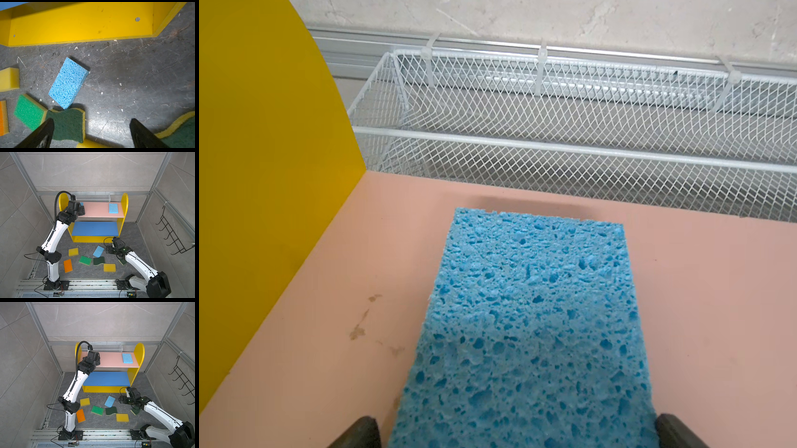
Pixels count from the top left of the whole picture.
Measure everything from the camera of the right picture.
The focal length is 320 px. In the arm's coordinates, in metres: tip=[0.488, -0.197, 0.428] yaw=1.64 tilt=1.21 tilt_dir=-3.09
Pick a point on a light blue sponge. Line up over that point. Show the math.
Light blue sponge: pixel (531, 331)
Where the gripper would land: (513, 440)
Offset right in the picture ≈ 0.005 m
Offset up in the picture ≈ 0.028 m
Picture right, in the arm's axes = (cos(yaw), sin(yaw)) = (cos(1.64), sin(1.64)) = (-0.069, 0.998)
Picture up, in the arm's axes = (-sin(yaw), cos(yaw)) = (-0.998, -0.069)
Move = offset right · picture right + offset up · picture up = 0.005 · (-0.069, 0.998) + 0.028 · (-0.998, -0.069) = (-0.028, 0.003) m
Target = tip + move = (0.488, -0.197) + (-0.028, 0.003) = (0.460, -0.194) m
Length of the move = √((-0.028)² + 0.003²) = 0.028 m
Lined up before the move (within 0.02 m)? 0.028 ≥ 0.02, so no
